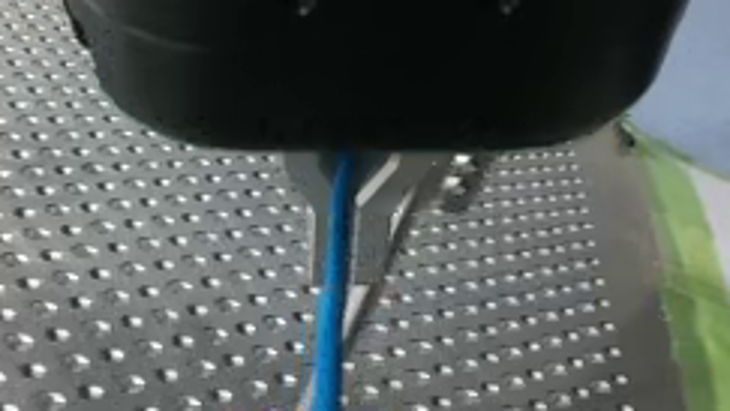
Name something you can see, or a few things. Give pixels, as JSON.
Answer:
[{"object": "blue cable", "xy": [325, 400]}]

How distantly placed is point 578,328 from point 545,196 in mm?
134

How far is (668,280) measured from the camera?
0.511 metres

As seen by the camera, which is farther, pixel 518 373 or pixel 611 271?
pixel 611 271

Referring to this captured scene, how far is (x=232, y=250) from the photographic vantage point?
386 mm

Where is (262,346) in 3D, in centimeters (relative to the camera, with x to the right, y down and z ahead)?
(-3.8, 5.3, 34.0)

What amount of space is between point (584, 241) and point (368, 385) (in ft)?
0.710

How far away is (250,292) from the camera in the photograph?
0.366 meters

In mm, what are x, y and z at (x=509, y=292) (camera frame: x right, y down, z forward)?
(68, 41, 440)

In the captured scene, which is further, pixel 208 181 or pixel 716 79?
pixel 716 79

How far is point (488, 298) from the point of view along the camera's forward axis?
1.404 ft

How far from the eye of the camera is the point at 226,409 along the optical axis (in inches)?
12.01

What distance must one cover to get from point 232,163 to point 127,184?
6.3cm

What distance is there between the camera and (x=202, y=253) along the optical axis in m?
0.376

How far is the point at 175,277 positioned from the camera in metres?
0.355

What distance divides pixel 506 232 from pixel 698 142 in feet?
1.124

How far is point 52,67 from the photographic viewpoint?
0.469m

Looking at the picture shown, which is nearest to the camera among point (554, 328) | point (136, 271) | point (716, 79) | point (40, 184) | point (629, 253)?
point (136, 271)
